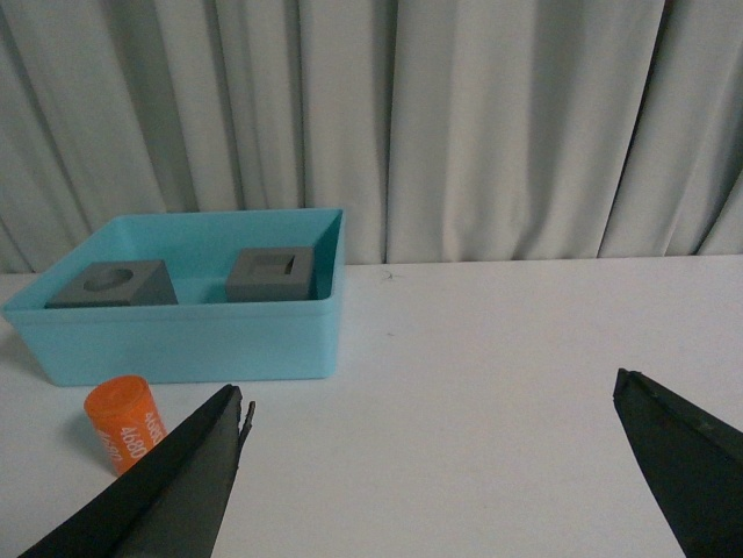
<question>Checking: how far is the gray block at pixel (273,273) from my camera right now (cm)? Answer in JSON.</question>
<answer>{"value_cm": 51.3}</answer>
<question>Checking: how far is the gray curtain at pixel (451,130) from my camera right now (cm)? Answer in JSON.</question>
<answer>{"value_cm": 57.4}</answer>
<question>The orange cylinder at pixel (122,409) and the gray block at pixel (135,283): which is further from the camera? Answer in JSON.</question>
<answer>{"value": "gray block"}</answer>
